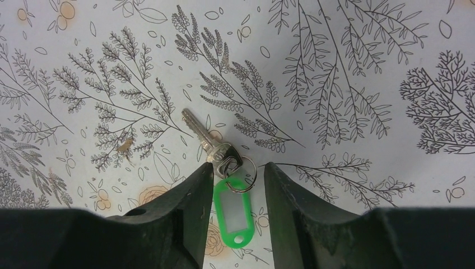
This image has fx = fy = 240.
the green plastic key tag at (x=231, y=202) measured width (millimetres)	22
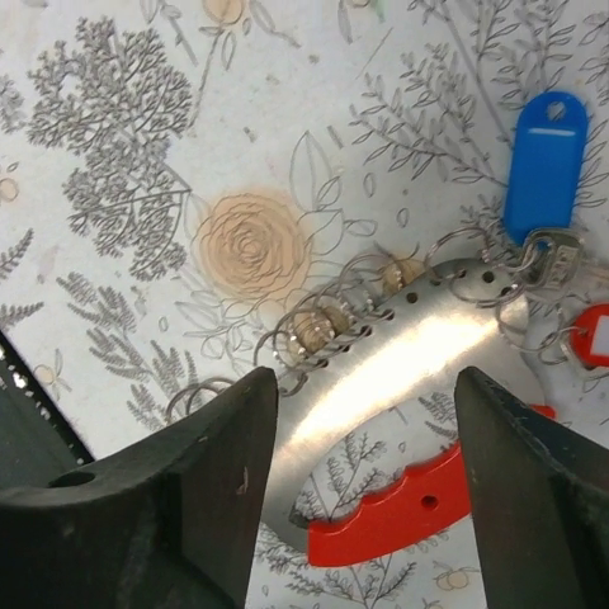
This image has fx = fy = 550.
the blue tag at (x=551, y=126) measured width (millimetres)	21
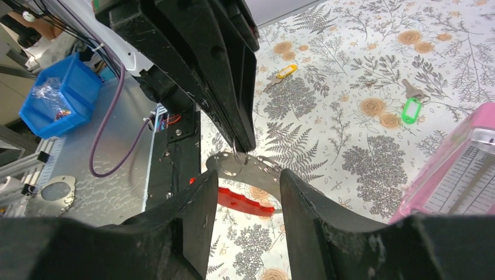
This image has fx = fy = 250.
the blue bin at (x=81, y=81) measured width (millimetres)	246
